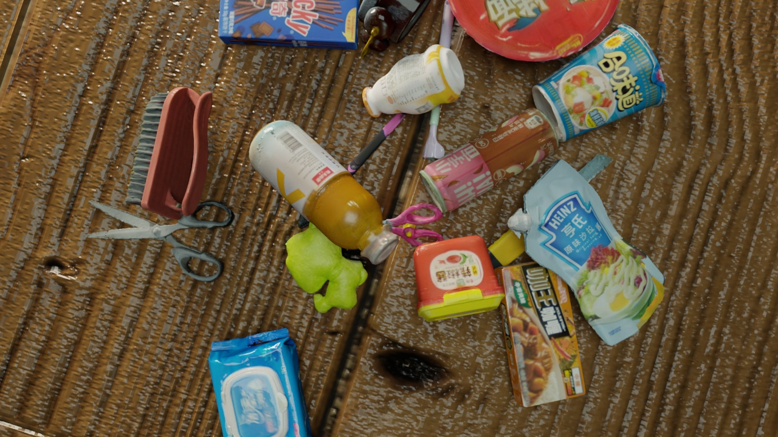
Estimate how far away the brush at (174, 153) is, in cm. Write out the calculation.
Edge pixels: (188, 87), (160, 215)
Actual span parallel to the image plane ≈ 14.3 cm
Span in the image = √((188 - 160)² + (215 - 87)²) = 131 px
Focal length ≈ 560 px
Distance = focal length · actual span / span in the image = 560 · 14.3 / 131 = 61.1 cm
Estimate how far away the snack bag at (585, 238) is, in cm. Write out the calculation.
Edge pixels: (540, 177), (655, 308)
Actual span parallel to the image plane ≈ 19.0 cm
Span in the image = √((655 - 540)² + (308 - 177)²) = 174 px
Distance = focal length · actual span / span in the image = 560 · 19.0 / 174 = 61.1 cm
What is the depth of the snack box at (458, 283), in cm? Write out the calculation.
Edge pixels: (417, 305), (503, 290)
Actual span parallel to the image plane ≈ 9.5 cm
Span in the image = √((503 - 417)² + (305 - 290)²) = 87 px
Distance = focal length · actual span / span in the image = 560 · 9.5 / 87 = 61.1 cm
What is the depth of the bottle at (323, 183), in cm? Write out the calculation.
Edge pixels: (258, 132), (390, 252)
Actual span parallel to the image plane ≈ 18.9 cm
Span in the image = √((390 - 258)² + (252 - 132)²) = 178 px
Distance = focal length · actual span / span in the image = 560 · 18.9 / 178 = 59.5 cm
